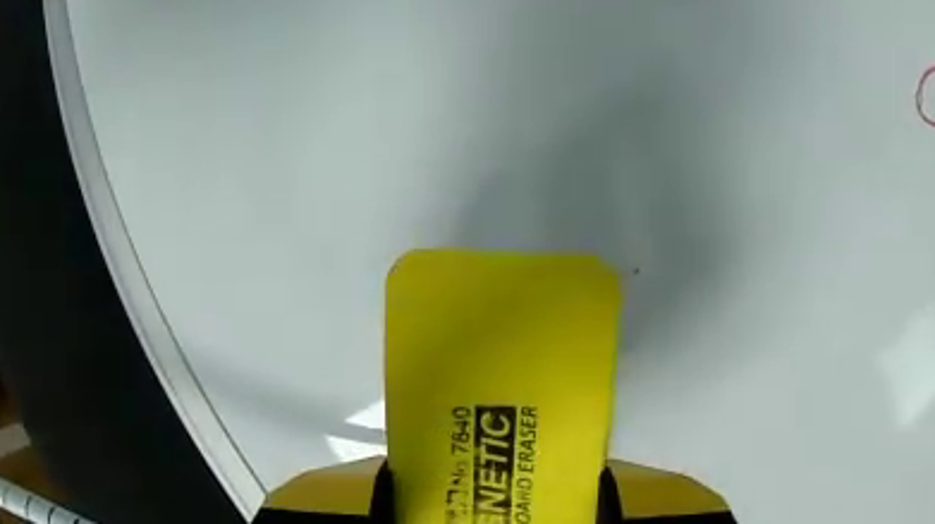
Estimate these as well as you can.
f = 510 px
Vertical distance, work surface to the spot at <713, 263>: 0.0 cm
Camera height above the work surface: 16.5 cm
